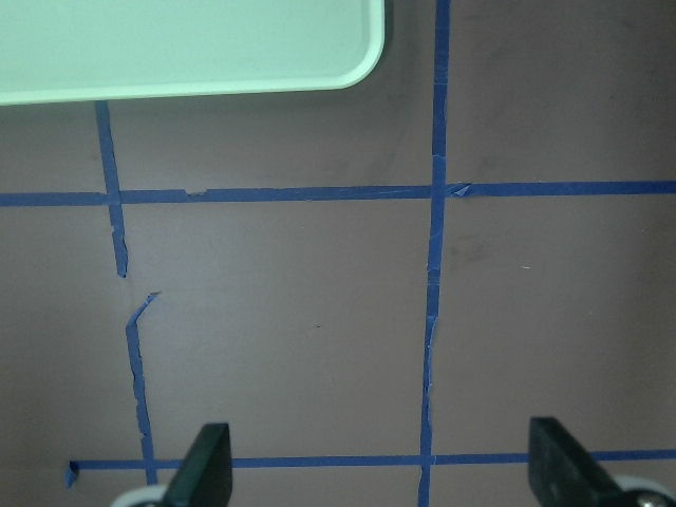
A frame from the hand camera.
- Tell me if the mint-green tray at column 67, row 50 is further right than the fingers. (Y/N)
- N
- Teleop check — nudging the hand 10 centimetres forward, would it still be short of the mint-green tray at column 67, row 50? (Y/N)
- Y
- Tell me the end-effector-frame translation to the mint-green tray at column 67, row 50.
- left 20.4 centimetres, up 18.1 centimetres, forward 19.6 centimetres
